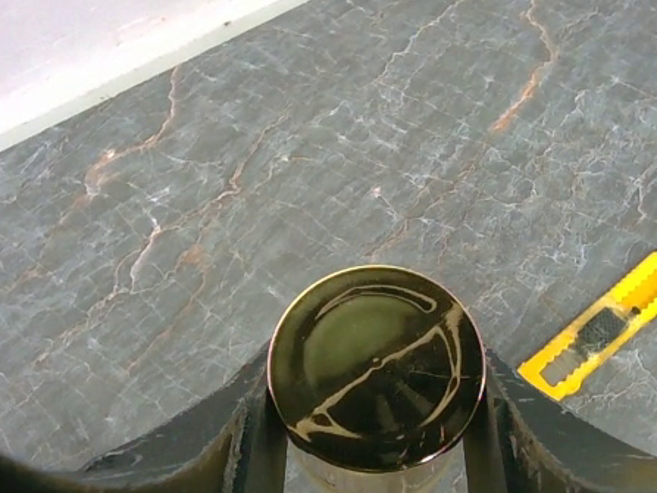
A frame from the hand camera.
| farther object (the surface at column 188, row 215 | the surface at column 178, row 24) | the surface at column 178, row 24 |
| viewer distance to the surface at column 396, row 218 | 31cm |
| the surface at column 53, row 222–the surface at column 188, row 215 distance | 8cm |
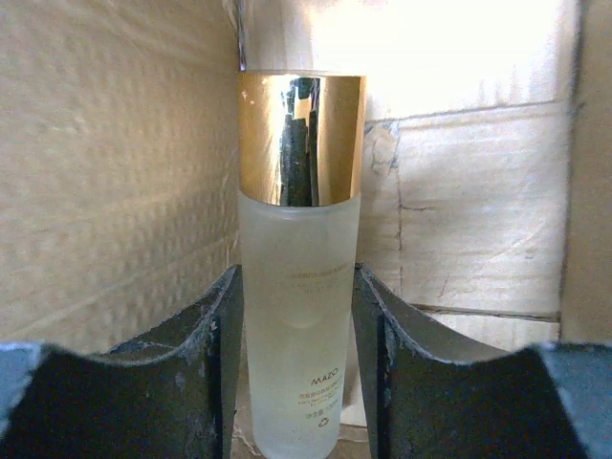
| farther object (the surface at column 421, row 330 | the surface at column 344, row 78) | the surface at column 344, row 78 |
| viewer distance to the surface at column 347, row 210 | 13cm |
| the surface at column 295, row 192–the surface at column 444, row 353 distance | 6cm |
